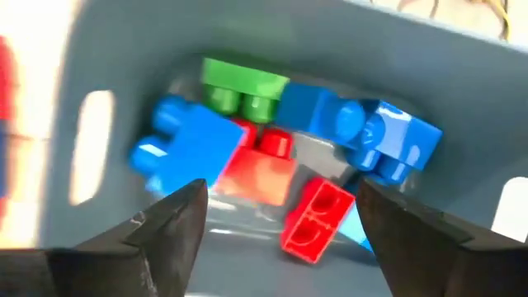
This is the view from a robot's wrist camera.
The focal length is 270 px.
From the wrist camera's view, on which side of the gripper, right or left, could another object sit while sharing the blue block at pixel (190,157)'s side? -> Left
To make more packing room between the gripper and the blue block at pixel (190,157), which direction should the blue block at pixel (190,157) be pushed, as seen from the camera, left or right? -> Left
